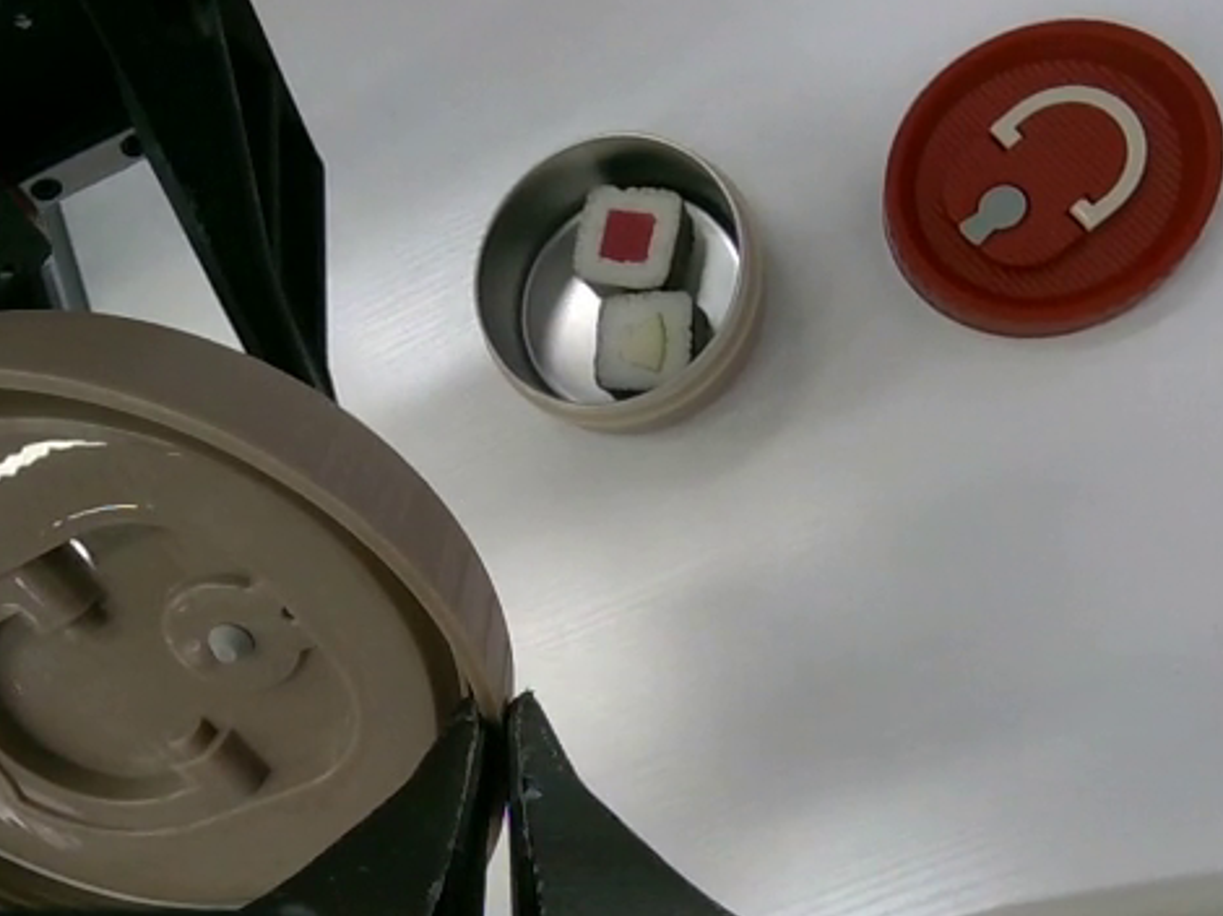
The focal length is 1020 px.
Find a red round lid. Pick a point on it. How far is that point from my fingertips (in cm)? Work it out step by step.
Where the fingertips would meet: at (496, 714), depth: about 14.9 cm
Red round lid: at (1052, 188), depth: about 37.7 cm
Forward = object depth - fingertip depth = 37.7 - 14.9 = 22.8 cm
Right of the fingertips: about 20.2 cm
Down from the fingertips: about -16.5 cm
Distance = sqrt(forward^2 + right^2 + down^2) = sqrt(22.8^2 + 20.2^2 + (-16.5)^2) = 34.6 cm
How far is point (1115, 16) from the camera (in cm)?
38.5
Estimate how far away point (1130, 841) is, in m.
0.372
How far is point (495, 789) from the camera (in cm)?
10.6
